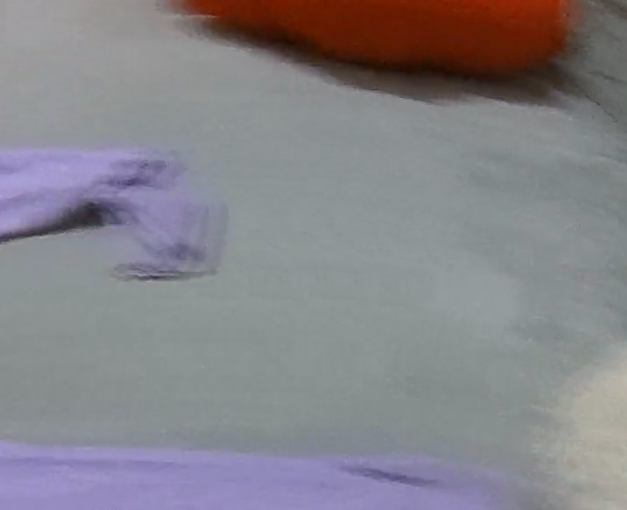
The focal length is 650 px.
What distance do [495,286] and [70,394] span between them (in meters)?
0.210

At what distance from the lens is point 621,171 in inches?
17.47

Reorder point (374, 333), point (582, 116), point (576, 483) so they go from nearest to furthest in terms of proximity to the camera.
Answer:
point (576, 483) < point (374, 333) < point (582, 116)

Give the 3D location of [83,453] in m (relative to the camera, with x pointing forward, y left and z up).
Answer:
(0.203, 0.076, -0.066)

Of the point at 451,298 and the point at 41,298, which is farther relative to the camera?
the point at 451,298

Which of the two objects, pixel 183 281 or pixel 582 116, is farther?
pixel 582 116

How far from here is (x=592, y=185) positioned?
0.426 metres

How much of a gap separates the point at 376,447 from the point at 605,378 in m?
0.097

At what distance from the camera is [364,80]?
19.60 inches

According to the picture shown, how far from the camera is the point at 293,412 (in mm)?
239

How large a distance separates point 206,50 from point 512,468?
0.397 metres

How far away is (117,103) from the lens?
41.6 cm

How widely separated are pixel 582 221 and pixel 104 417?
1.017 feet

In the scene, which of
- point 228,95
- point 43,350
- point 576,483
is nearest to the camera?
point 576,483

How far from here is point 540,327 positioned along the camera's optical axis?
30.7 cm

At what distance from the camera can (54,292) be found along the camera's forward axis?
270 mm

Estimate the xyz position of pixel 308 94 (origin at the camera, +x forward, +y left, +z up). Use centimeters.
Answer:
(46.3, 0.1, 11.4)

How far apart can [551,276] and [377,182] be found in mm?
112

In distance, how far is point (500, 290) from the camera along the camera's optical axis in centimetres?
32.3

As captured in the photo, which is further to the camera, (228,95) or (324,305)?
(228,95)

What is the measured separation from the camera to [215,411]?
23.3 cm

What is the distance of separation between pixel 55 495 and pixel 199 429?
0.187ft

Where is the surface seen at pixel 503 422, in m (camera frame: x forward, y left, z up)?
(0.254, -0.079, -0.064)
